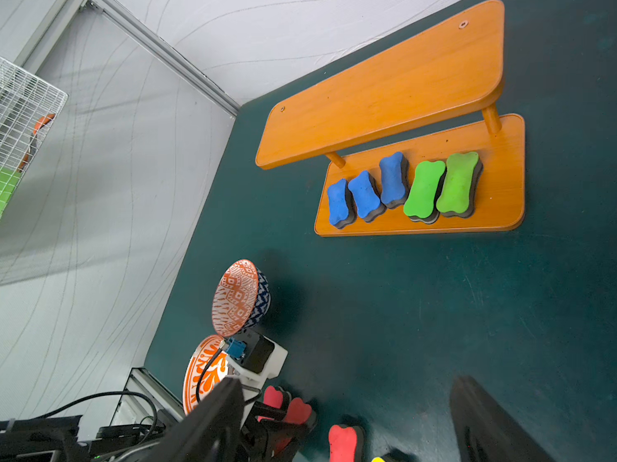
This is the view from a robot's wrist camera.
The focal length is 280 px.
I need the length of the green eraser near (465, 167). Roughly 7.4 cm at its longest.
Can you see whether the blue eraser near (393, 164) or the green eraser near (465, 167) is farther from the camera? the blue eraser
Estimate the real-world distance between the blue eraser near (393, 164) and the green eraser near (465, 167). Around 9.3 cm, point to point.
